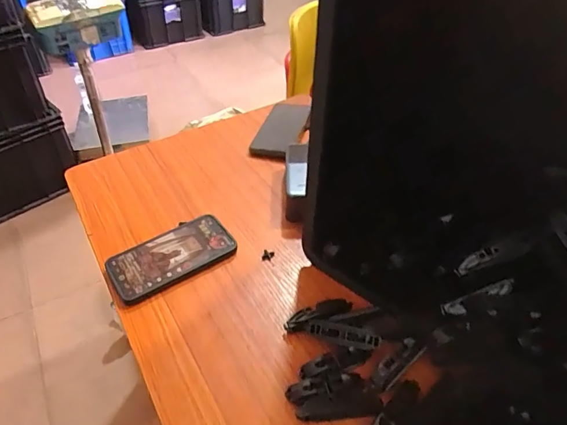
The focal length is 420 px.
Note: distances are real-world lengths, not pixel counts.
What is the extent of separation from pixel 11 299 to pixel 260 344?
1.142 metres

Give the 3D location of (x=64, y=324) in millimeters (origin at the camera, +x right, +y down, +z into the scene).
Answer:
(-645, 330, 1201)

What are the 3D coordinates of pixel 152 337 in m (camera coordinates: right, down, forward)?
(-0.148, 0.141, 0.465)

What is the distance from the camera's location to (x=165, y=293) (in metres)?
0.517

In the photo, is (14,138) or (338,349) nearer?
(338,349)

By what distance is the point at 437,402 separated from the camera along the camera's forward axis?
0.409 meters

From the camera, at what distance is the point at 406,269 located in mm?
486

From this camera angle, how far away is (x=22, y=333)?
1161 mm

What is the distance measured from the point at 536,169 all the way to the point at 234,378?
18.74 inches

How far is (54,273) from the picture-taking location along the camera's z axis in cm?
134.6

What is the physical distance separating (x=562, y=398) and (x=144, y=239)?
486mm

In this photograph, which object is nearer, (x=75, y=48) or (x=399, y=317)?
(x=399, y=317)

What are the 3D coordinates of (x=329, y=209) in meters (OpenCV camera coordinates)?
(0.065, -0.005, 0.619)

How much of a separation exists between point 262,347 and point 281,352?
2.2cm

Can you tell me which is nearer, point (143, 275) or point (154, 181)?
point (143, 275)

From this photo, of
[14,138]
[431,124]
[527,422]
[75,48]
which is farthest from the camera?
[14,138]

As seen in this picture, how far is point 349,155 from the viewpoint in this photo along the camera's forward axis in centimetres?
58.0

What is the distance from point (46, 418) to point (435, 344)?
1020 millimetres

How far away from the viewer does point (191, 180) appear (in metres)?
0.696

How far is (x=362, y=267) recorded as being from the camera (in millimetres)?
499

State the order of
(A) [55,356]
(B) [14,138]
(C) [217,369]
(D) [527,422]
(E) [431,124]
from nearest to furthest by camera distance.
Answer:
(D) [527,422] < (C) [217,369] < (E) [431,124] < (A) [55,356] < (B) [14,138]

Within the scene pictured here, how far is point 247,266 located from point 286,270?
5.1cm

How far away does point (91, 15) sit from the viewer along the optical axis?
1271mm
